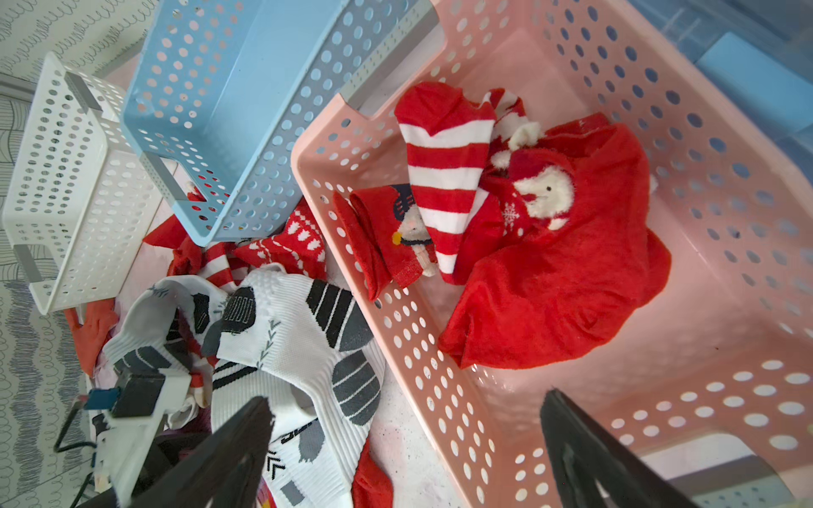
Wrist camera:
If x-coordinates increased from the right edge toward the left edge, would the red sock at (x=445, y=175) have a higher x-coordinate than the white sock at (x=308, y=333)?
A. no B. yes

A. no

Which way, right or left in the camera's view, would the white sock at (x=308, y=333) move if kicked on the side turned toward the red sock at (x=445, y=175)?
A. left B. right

A. left

